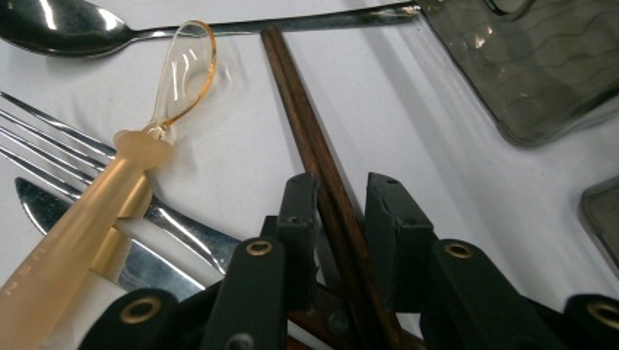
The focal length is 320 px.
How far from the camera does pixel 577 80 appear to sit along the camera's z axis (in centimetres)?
9.1

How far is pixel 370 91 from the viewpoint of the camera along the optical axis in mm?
132

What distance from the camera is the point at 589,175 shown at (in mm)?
116

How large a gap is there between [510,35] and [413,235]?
0.081m

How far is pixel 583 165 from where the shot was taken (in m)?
0.117

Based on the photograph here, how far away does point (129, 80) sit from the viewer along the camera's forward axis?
139mm

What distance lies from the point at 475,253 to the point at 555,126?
72 millimetres

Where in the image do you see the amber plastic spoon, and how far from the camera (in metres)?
(110, 203), 0.107 metres

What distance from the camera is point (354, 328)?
0.263 ft

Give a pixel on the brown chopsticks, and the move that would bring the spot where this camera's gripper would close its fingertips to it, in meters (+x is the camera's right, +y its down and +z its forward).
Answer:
(321, 181), offset (-0.005, -0.005, -0.014)

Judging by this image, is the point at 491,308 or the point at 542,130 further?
the point at 542,130

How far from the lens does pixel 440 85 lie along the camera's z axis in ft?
0.433

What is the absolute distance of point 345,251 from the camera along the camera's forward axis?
89 mm

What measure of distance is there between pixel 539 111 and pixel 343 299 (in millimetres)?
90

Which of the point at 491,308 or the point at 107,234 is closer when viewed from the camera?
the point at 491,308

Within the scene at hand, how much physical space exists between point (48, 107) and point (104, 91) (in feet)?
0.079

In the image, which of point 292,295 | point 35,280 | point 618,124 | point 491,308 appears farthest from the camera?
point 618,124

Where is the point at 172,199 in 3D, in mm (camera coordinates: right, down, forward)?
(-51, 9, 118)

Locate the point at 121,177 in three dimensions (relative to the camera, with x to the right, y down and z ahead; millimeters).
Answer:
(-66, 1, 111)
